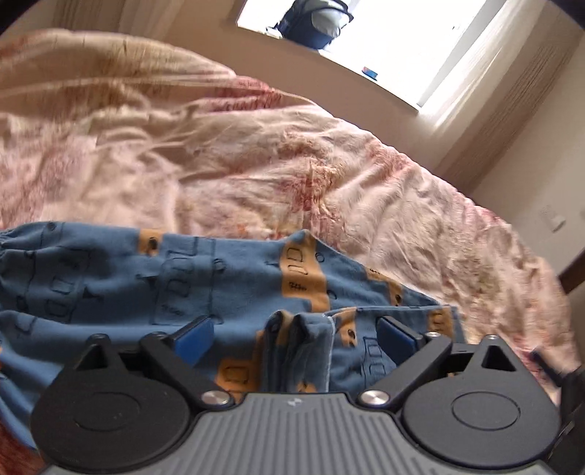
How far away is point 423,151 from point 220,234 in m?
1.611

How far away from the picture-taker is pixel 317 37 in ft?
4.023

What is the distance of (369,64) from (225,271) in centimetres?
212.3

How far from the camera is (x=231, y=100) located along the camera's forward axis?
32.8 centimetres

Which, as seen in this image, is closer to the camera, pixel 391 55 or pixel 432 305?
pixel 432 305

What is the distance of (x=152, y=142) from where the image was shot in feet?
0.824

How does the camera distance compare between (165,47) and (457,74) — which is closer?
(165,47)

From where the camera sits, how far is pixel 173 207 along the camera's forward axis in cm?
21.9

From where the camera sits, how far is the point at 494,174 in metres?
1.362

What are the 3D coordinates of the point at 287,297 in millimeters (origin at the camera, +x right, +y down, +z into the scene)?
(-6, 36, 208)

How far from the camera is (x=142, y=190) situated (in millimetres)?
211

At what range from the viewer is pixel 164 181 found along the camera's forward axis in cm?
23.1

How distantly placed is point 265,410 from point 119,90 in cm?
38.1

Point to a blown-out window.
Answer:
(395, 44)

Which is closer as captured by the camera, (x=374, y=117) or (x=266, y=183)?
(x=266, y=183)

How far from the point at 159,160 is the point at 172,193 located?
49mm

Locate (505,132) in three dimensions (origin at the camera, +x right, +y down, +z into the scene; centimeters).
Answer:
(131.0, -73.9, 119.1)

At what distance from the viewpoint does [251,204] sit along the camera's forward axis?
25.7 cm
